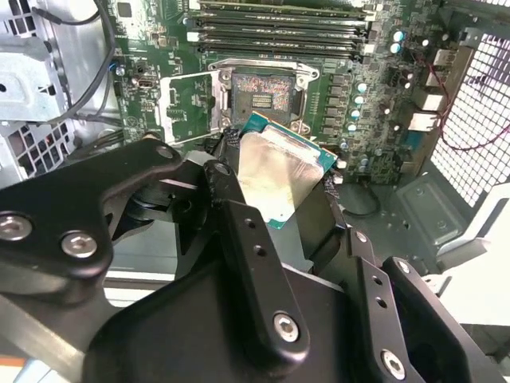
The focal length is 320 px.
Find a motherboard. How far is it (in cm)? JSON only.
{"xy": [335, 69], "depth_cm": 28.9}
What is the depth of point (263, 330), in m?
0.059
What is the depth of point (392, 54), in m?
0.281
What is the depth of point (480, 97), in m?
0.236
